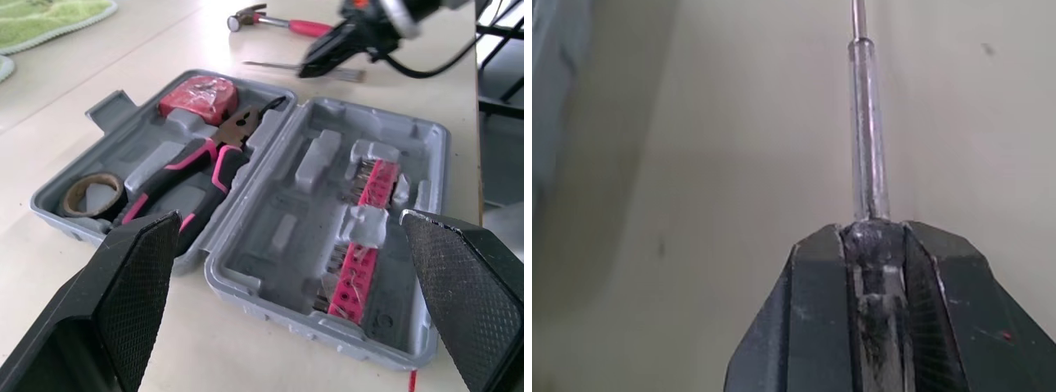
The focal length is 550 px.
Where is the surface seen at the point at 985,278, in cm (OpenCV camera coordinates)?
(2.6, 1.1, 7.4)

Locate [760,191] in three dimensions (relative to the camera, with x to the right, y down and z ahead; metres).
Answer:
(-0.007, -0.001, 0.109)

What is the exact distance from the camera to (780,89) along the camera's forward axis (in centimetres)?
11.5

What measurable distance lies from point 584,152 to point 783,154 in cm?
3.9

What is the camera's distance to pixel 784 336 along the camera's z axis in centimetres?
6.8

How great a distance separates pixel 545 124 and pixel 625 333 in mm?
42

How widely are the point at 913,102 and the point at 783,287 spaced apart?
0.181 ft

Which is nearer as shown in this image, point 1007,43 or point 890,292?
point 890,292

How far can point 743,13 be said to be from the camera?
0.12 meters

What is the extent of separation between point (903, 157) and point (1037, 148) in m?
0.03

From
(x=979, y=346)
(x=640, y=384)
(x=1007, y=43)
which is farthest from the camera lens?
(x=1007, y=43)

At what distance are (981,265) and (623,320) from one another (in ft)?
0.21

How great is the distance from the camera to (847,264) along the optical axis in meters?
0.08

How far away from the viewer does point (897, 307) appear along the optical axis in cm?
9.6

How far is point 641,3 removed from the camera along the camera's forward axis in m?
0.12

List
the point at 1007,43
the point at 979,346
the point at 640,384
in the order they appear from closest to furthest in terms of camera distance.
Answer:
the point at 979,346
the point at 640,384
the point at 1007,43

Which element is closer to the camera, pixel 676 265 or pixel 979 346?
pixel 979 346

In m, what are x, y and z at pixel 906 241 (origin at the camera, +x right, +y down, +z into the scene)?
(0.020, 0.008, 0.097)

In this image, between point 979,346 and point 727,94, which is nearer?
point 979,346

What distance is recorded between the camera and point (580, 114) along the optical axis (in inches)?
4.39

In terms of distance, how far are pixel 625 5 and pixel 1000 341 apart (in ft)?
0.33

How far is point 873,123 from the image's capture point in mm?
110

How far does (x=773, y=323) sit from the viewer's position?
7.0 centimetres
